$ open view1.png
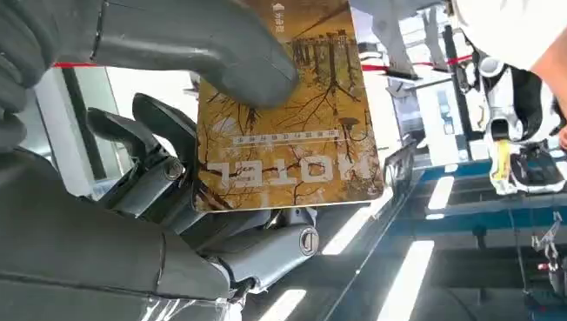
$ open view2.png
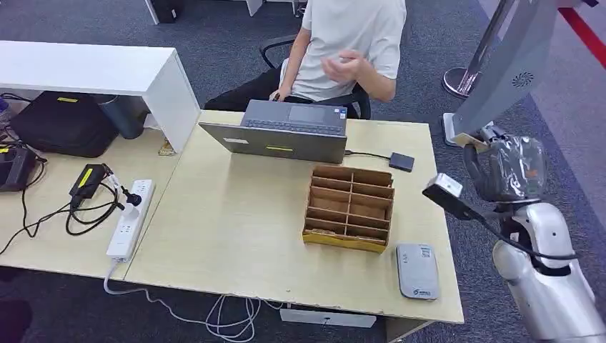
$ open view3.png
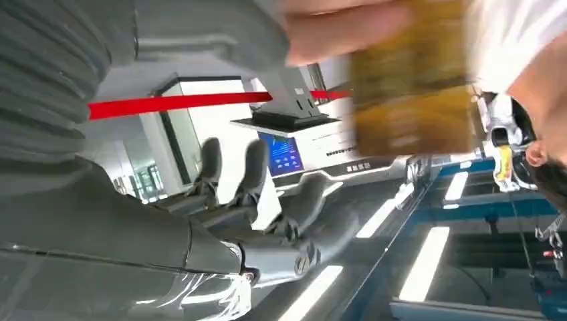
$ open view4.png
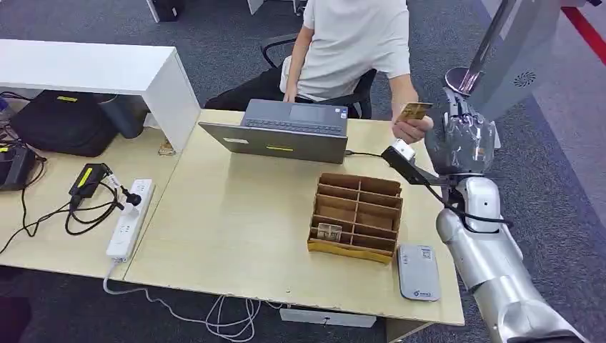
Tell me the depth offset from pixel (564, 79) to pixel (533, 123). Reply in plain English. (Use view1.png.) Relative to pixel (564, 79), pixel (533, 123) is further back by 94cm.
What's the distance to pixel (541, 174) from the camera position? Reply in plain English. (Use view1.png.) Pixel (541, 174) lies at roughly 173cm from the camera.
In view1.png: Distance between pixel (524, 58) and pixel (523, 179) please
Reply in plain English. A straight line from pixel (524, 58) to pixel (523, 179) would be 131cm long.
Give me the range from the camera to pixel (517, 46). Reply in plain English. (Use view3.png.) In camera coordinates, pixel (517, 46) has a depth of 52cm.
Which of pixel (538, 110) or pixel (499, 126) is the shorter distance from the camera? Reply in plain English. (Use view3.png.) The nearer to the camera, of pixel (538, 110) and pixel (499, 126), is pixel (538, 110).
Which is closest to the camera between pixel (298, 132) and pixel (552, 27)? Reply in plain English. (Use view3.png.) Comparing pixel (298, 132) with pixel (552, 27), the nearer to the camera is pixel (552, 27).
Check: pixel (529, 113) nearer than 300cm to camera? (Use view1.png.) Yes.
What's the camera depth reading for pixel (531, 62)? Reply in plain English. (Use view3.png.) Seen from the camera, pixel (531, 62) lies at a depth of 56cm.
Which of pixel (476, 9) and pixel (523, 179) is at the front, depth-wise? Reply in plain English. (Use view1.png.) Of pixel (476, 9) and pixel (523, 179), the shallower in depth is pixel (476, 9).
